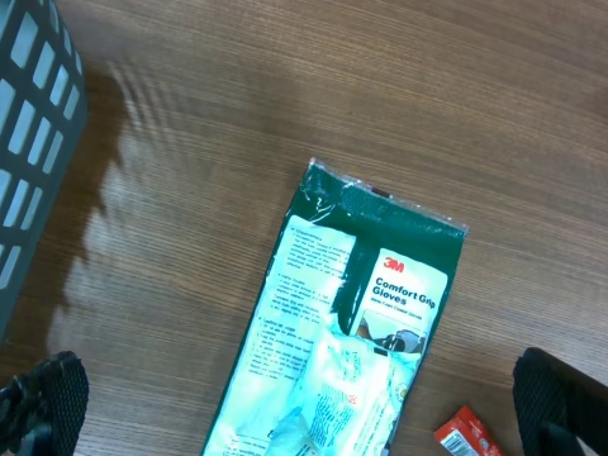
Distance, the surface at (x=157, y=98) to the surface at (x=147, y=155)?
That's roughly 4.5 cm.
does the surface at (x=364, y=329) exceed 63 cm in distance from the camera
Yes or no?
no
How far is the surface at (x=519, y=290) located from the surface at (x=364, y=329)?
approx 13.8 cm
